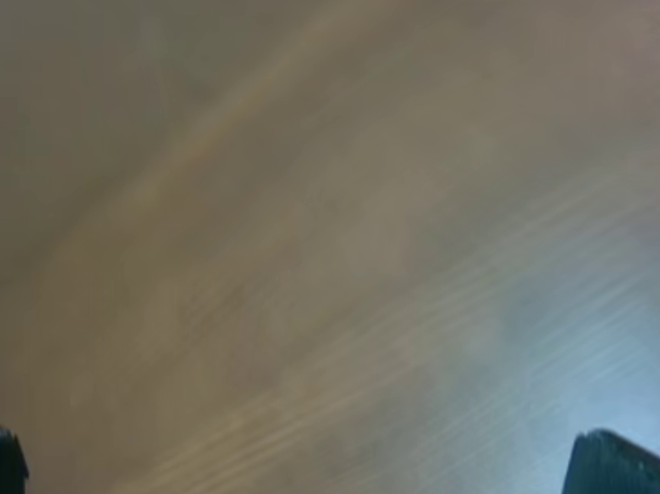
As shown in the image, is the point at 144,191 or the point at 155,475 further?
the point at 144,191

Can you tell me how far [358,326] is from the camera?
430 millimetres

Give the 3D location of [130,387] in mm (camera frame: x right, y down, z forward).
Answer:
(-187, 131, 536)

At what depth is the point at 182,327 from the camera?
531mm

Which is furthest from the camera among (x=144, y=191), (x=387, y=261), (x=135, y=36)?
(x=144, y=191)

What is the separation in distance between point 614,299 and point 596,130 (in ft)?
0.40

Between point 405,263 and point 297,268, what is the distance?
0.322 ft

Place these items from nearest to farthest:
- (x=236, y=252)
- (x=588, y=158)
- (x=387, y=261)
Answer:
(x=588, y=158)
(x=387, y=261)
(x=236, y=252)

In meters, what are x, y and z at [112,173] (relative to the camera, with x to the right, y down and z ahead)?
(-0.271, -0.092, 0.709)

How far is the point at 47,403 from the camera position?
59.4cm

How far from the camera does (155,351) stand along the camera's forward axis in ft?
1.76

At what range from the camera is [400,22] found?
0.55m

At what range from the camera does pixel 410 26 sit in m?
0.54

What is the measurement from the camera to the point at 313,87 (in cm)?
57.9

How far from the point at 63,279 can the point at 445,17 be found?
512 mm

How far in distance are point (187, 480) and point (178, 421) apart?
2.02 inches

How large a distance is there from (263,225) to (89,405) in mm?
249

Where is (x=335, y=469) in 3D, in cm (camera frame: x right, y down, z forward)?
(0.3, 14.9, 39.1)

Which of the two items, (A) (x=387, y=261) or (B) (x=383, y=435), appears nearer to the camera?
(B) (x=383, y=435)

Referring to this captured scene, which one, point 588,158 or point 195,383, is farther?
point 195,383

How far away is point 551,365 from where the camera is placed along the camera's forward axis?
0.35m

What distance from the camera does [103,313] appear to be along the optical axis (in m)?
0.61

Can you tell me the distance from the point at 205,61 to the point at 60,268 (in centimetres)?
30.6
